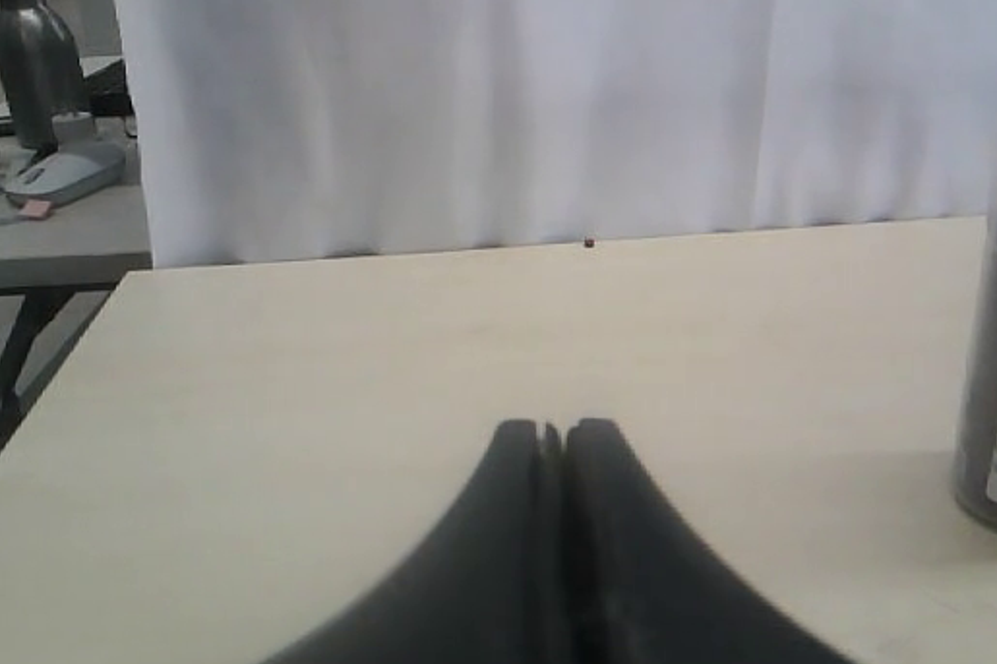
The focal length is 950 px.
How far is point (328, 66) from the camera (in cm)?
61.7
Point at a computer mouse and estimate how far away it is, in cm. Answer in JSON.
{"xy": [80, 167], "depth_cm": 89.3}
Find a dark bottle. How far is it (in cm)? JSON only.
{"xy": [33, 41], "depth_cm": 93.2}
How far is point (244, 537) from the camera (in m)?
0.425
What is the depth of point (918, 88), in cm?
67.6
